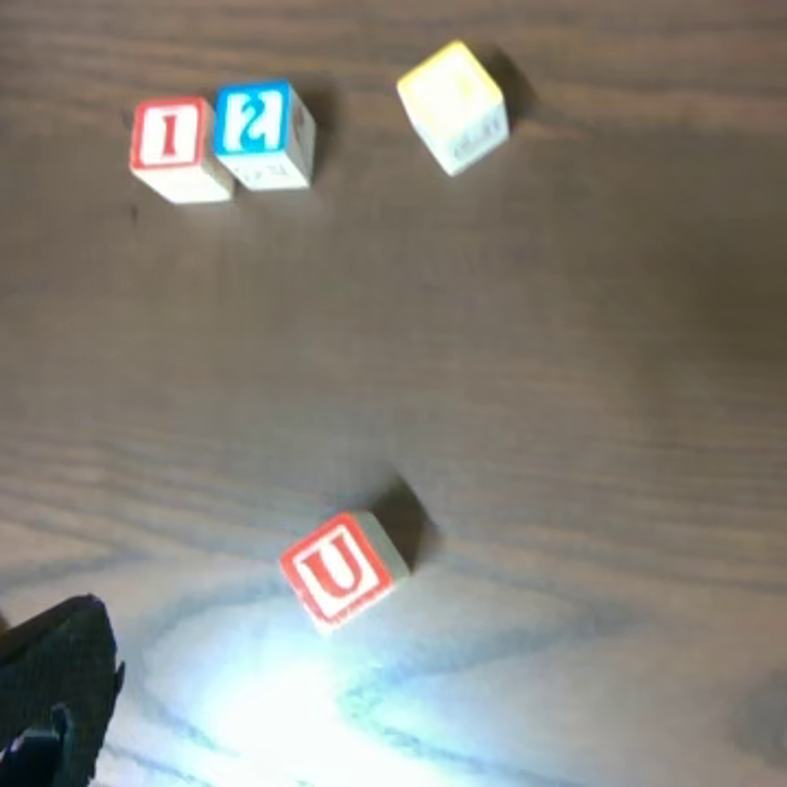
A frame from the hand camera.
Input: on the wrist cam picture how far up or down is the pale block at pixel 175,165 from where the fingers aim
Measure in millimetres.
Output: 37 millimeters up
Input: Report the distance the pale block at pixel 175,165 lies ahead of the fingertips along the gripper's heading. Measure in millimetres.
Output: 213 millimeters
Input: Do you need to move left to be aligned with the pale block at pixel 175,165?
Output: yes
